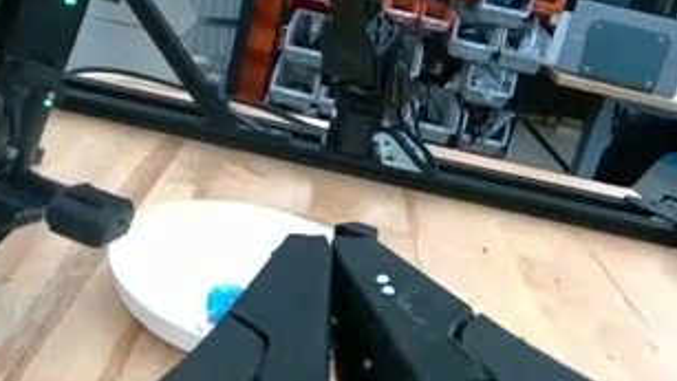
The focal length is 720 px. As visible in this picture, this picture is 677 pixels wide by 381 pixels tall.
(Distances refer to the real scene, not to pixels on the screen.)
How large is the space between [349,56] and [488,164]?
0.24 m

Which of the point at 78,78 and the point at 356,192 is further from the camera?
the point at 78,78

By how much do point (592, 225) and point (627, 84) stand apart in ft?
5.45

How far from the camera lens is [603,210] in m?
0.80

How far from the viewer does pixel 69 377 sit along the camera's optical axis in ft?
1.22

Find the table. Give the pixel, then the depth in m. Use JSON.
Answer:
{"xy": [497, 285], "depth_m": 0.602}

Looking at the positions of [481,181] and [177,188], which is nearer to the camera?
[177,188]

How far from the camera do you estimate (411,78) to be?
755 mm

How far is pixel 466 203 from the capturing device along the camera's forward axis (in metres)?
0.76

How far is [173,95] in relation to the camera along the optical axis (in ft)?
2.66

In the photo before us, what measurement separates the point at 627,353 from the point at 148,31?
1.683ft

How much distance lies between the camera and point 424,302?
3.13 inches

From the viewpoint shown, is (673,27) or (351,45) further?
(673,27)

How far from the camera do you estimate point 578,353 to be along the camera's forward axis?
0.54m

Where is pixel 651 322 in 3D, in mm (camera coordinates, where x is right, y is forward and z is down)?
(247, 611, 104)

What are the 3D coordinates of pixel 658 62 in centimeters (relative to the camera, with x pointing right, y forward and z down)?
(96.0, 225.0, -39.4)

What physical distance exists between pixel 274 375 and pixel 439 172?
2.392 feet

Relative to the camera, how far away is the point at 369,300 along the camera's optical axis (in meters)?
0.08
